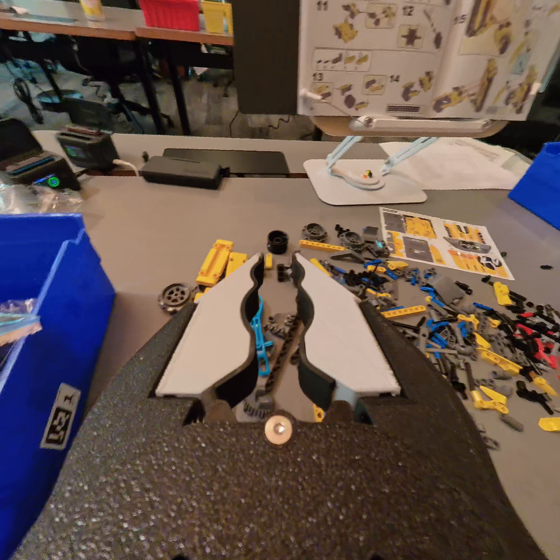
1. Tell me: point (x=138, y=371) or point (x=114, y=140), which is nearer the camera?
point (x=138, y=371)
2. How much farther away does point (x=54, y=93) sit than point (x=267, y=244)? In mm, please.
1936
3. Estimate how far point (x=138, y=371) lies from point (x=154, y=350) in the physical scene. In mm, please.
8
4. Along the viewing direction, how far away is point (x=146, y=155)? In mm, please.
445
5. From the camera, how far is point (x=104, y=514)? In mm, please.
40
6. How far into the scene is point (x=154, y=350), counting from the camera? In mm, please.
75
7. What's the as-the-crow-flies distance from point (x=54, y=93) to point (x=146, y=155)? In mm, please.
3094
